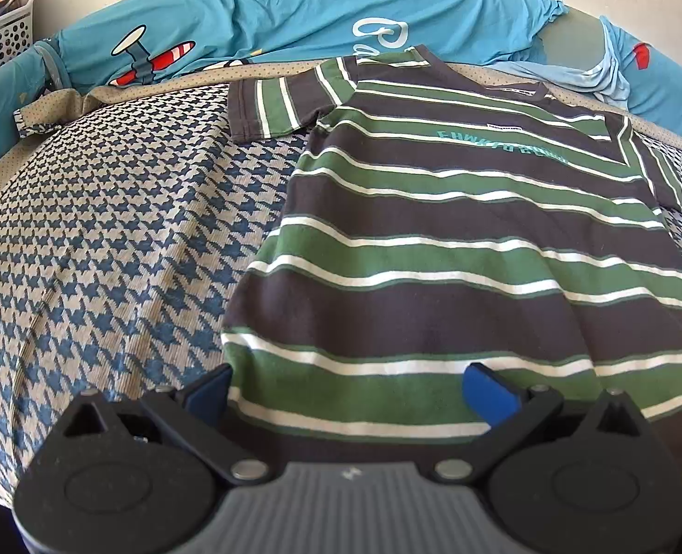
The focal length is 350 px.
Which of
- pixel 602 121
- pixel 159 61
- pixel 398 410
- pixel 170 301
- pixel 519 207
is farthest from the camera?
pixel 159 61

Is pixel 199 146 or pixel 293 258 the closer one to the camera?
pixel 293 258

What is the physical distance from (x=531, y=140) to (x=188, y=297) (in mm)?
334

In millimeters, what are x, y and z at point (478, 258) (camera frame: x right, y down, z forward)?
(82, -11, 196)

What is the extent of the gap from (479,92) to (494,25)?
148mm

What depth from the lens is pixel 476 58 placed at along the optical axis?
39.7cm

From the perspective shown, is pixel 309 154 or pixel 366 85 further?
pixel 366 85

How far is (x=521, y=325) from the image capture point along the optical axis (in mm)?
165

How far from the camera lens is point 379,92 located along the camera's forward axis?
1.128 ft

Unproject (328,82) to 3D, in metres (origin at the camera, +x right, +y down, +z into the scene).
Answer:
(-0.015, -0.228, 0.360)

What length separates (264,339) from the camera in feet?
0.520

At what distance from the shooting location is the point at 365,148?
279 millimetres

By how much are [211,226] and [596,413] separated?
234 mm

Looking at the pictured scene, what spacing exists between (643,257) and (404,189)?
212 mm

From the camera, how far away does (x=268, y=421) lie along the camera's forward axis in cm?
13.6

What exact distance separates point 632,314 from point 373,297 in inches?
6.80

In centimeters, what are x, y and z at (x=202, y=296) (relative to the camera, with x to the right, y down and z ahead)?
(-8.0, 1.1, 18.8)

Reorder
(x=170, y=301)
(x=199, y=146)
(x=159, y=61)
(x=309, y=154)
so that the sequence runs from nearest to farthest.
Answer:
(x=170, y=301) < (x=309, y=154) < (x=199, y=146) < (x=159, y=61)

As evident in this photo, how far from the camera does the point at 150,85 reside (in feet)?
1.312

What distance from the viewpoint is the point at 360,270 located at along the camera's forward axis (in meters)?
0.194

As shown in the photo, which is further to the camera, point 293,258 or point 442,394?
point 293,258

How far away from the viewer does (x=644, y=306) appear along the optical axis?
0.539 feet

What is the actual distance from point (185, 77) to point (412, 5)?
33.5cm
